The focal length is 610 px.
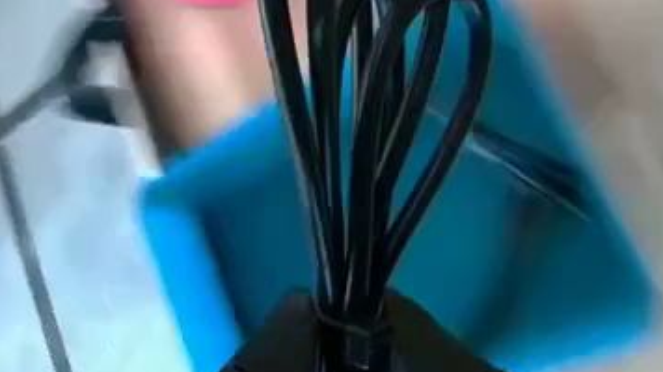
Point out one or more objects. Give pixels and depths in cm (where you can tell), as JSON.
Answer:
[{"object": "coiled black USB cable", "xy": [364, 66]}, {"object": "coil", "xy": [351, 322], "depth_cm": 9.0}]

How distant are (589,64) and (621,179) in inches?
2.51

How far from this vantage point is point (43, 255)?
1.92m

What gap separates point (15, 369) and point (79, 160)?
0.78m

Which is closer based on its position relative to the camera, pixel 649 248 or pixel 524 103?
pixel 649 248

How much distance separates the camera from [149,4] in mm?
481

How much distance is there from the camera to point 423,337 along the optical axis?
0.08m

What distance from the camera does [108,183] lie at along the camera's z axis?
1.78 meters

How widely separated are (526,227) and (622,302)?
0.07 metres

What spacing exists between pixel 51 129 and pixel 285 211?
1763 millimetres

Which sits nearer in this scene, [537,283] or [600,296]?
[600,296]

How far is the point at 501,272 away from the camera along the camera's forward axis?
0.34 meters

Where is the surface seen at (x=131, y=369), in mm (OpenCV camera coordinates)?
(-584, 535, 1698)

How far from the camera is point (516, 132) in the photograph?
1.130 ft

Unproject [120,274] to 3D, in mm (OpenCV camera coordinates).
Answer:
(-625, 262, 1737)

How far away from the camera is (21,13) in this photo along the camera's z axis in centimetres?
203.1

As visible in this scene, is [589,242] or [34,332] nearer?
[589,242]

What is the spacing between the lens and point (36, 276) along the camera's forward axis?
1.94 meters
